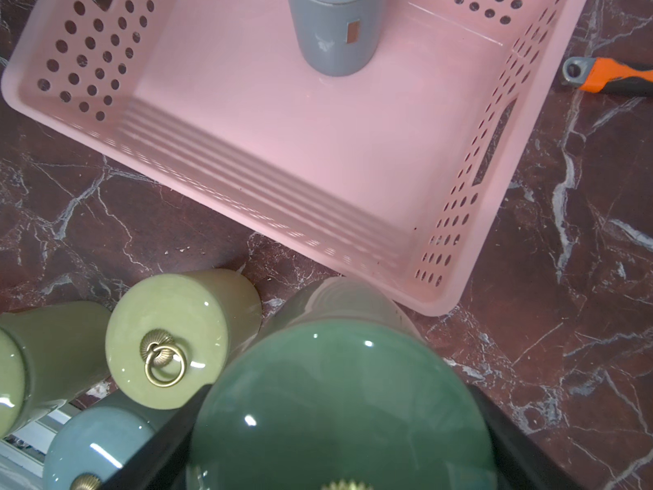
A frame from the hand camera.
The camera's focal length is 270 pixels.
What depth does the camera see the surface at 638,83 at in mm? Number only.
237
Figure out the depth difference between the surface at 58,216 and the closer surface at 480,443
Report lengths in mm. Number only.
213
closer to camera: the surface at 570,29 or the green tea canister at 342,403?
green tea canister at 342,403
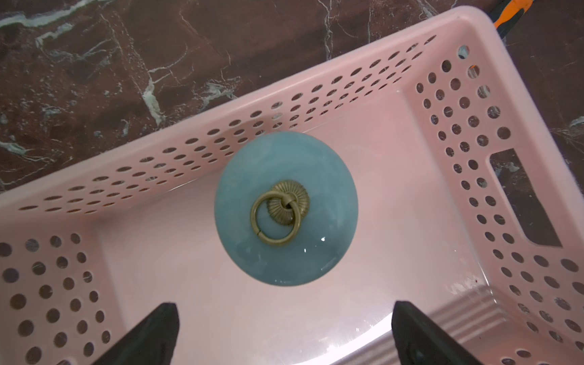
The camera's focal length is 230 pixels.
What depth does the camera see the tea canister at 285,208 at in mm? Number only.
113
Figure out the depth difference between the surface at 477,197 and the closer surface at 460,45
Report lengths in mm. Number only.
33
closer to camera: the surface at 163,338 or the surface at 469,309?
surface at 163,338
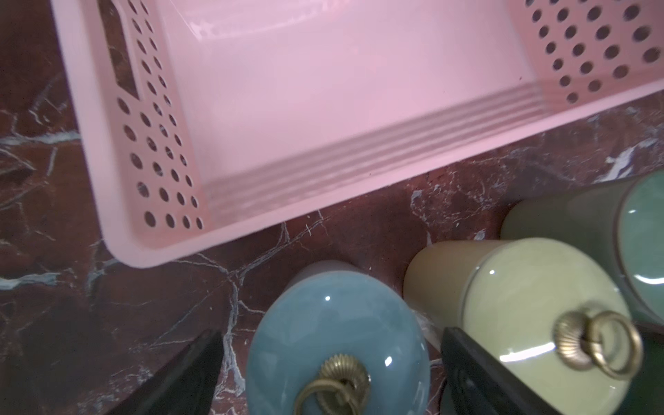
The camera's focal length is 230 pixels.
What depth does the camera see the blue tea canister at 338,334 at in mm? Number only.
80
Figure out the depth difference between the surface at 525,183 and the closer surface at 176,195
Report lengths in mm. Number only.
64
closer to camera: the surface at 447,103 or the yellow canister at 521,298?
yellow canister at 521,298
